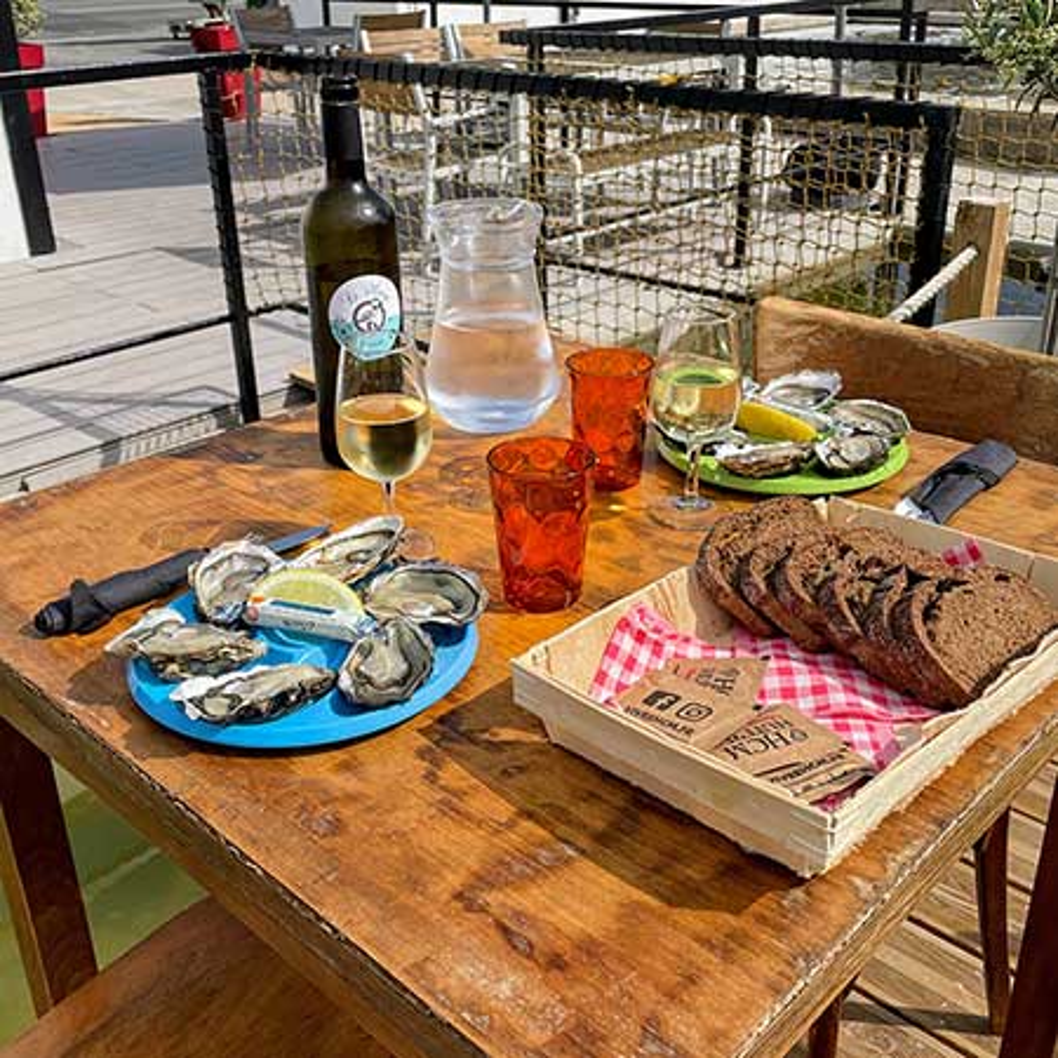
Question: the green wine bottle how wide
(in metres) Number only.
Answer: 0.07

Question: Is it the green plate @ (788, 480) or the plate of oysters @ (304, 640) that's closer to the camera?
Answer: plate of oysters

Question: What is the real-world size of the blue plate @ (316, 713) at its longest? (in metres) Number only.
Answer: 0.20

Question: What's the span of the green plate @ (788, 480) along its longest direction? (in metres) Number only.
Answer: 0.18

